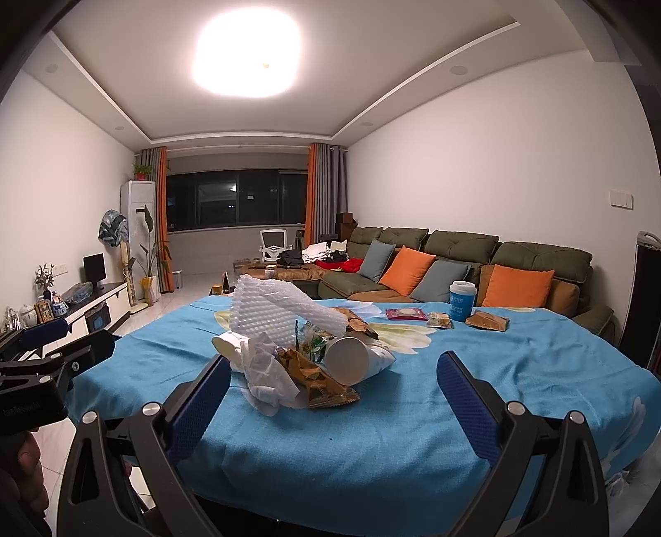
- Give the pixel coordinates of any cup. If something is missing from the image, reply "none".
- (x=350, y=360)
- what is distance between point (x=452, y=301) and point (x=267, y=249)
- approx 12.1 ft
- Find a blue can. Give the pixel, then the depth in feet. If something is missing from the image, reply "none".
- (x=461, y=299), 1.5 ft
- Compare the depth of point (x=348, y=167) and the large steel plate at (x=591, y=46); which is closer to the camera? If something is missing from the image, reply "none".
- none
